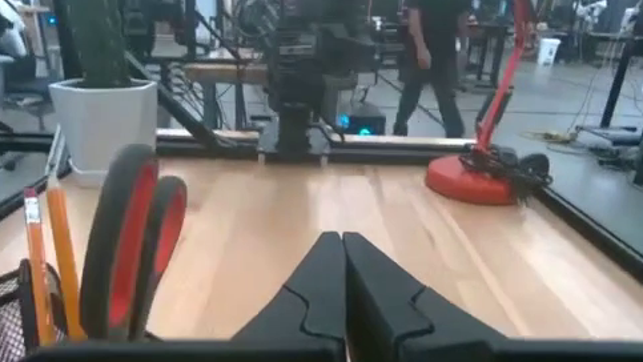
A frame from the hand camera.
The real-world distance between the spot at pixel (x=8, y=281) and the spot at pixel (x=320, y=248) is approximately 329 millimeters.
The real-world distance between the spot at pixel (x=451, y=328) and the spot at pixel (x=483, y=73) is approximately 6203 millimeters.
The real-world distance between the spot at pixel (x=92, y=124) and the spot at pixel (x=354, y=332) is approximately 586 millimeters.
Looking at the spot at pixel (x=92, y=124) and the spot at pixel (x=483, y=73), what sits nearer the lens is the spot at pixel (x=92, y=124).
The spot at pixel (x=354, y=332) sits 88 millimeters from the camera.
